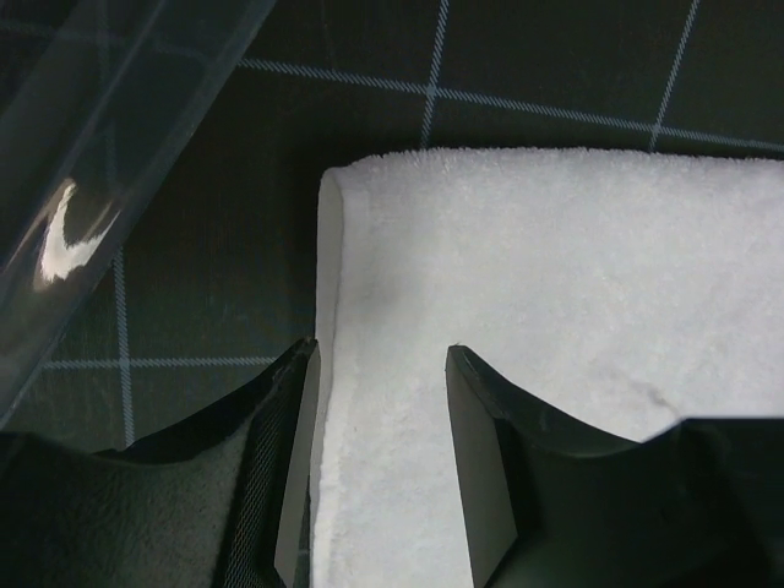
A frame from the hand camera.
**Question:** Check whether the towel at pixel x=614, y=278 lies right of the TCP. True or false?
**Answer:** true

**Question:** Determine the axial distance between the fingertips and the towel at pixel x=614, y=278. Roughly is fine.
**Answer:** 2 in

